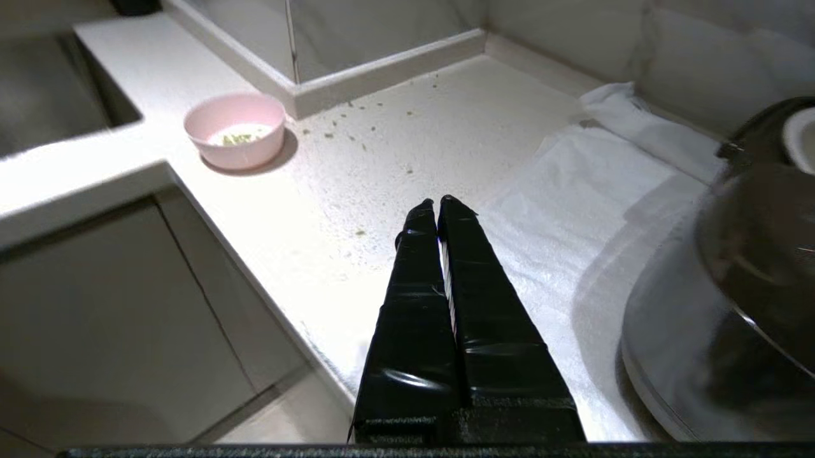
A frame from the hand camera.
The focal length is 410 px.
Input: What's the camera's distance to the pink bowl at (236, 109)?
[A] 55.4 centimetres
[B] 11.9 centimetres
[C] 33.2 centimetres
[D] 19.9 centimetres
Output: [A]
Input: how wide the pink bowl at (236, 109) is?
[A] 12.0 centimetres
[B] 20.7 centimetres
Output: [A]
